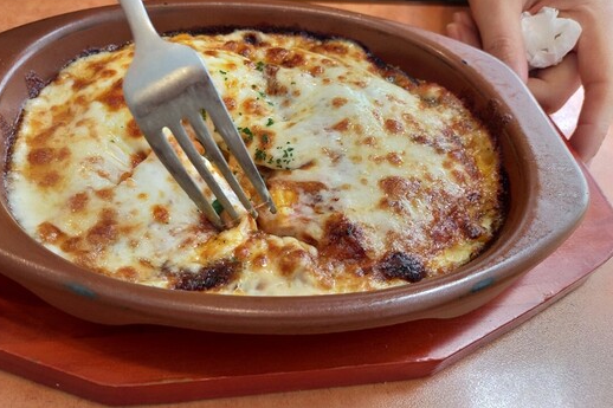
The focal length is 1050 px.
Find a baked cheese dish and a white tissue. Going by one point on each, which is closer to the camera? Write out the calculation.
Baked cheese dish: at (311, 157), depth ≈ 36.5 cm
White tissue: at (548, 37), depth ≈ 43.8 cm
Compare the depths: 36.5 < 43.8
Answer: baked cheese dish
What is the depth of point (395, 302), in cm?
30.6
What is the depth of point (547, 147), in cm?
36.2
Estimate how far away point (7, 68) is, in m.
0.370
